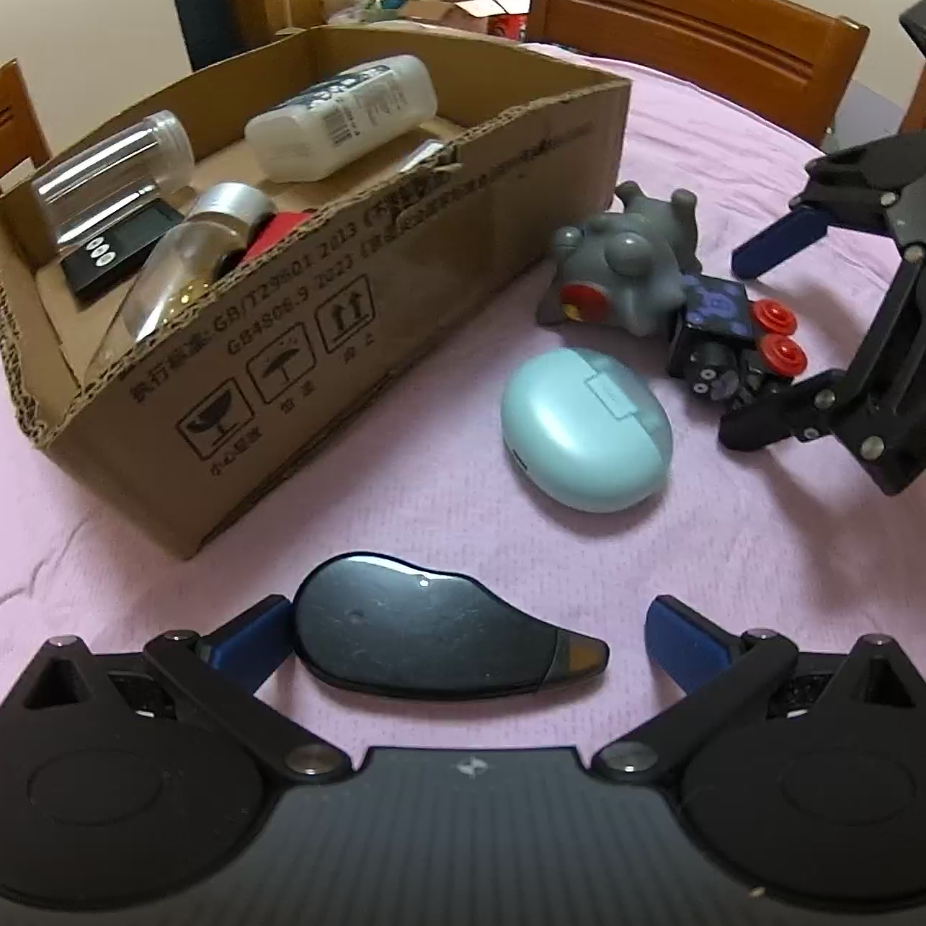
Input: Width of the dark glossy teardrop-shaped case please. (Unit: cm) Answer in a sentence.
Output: A gripper closing on the dark glossy teardrop-shaped case needs an opening of about 3.3 centimetres.
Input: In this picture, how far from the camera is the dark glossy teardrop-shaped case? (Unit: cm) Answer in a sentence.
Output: The dark glossy teardrop-shaped case sits 12.9 centimetres from the camera.
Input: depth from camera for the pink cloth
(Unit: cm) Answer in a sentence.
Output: Looking through the camera, the pink cloth is about 16.0 centimetres away.
